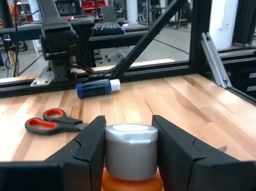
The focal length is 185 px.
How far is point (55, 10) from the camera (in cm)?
46.5
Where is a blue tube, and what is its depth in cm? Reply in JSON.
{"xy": [96, 88], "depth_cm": 41.4}
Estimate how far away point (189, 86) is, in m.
0.427
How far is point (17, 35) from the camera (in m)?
0.845
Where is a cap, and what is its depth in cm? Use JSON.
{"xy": [131, 140], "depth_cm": 8.1}
